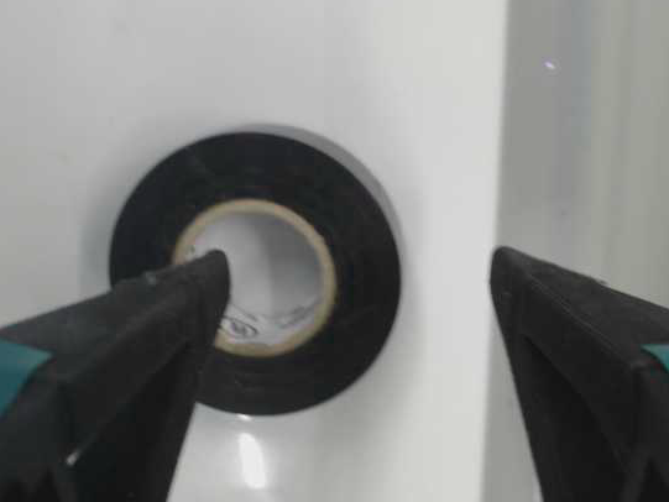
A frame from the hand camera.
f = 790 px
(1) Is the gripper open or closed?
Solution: It's open
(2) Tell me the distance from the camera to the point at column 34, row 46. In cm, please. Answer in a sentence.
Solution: The camera's distance to the point at column 34, row 46 comes out to 18.6 cm.
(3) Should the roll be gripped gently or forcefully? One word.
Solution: Gently
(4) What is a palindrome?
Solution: A palindrome is a word or phrase that reads the same forwards and backwards.
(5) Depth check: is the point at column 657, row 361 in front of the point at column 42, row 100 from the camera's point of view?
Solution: yes
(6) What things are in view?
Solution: Black tape roll, white surface, gripper fingers
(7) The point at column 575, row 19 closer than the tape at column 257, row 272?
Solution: yes
